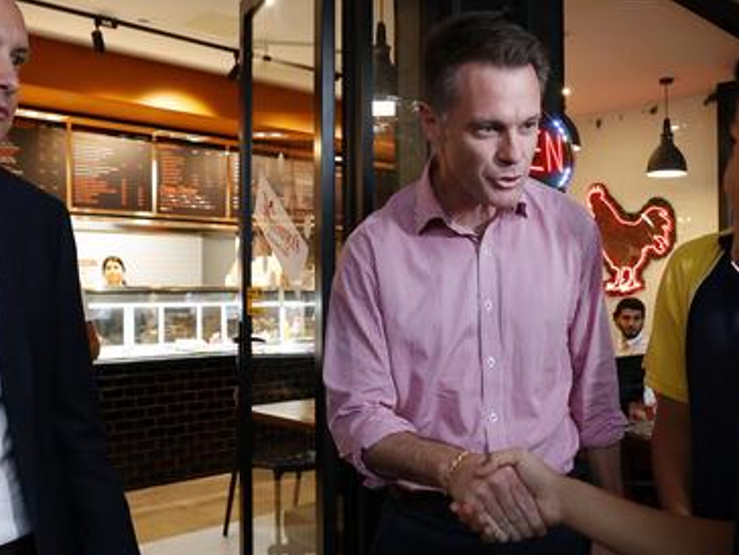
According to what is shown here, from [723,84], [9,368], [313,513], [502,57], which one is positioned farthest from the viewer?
[723,84]

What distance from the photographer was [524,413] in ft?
5.60

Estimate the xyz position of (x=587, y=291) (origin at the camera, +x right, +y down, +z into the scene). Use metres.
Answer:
(0.52, 0.03, 1.84)

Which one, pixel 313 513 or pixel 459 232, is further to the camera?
pixel 313 513

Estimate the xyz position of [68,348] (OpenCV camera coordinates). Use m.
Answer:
(-0.58, 0.14, 1.55)

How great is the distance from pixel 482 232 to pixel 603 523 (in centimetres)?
78

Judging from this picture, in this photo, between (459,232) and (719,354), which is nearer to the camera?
(719,354)

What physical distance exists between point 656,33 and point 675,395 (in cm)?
459

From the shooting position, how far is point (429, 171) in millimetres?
1849

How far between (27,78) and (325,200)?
15.0 ft

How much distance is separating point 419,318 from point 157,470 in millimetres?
4731

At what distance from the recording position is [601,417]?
1.82 metres

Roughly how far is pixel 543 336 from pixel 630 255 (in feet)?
20.5

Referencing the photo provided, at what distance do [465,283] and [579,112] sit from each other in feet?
22.1

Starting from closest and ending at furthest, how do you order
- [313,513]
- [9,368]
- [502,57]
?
[9,368] → [502,57] → [313,513]

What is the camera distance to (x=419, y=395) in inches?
67.5

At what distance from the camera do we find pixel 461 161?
5.53 ft

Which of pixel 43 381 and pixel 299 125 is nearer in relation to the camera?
pixel 43 381

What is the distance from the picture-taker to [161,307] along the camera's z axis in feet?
21.6

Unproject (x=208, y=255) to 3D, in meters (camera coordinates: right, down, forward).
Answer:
(-1.62, -0.21, 8.13)

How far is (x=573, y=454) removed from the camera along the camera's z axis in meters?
1.76

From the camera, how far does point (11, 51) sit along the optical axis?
4.57 feet

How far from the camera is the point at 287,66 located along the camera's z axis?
332cm
